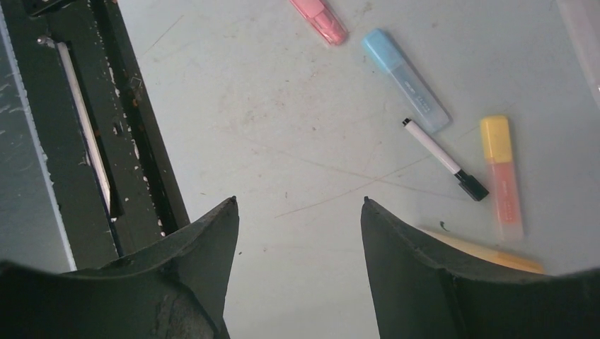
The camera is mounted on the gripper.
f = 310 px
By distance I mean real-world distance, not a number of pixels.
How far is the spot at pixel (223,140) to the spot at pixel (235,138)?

0.014 meters

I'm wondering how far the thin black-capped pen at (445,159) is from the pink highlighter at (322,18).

0.189 meters

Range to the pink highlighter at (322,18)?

0.315 meters

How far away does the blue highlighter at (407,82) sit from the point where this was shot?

0.296 meters

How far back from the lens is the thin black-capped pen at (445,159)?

0.294 meters

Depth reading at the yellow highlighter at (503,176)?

0.279 meters

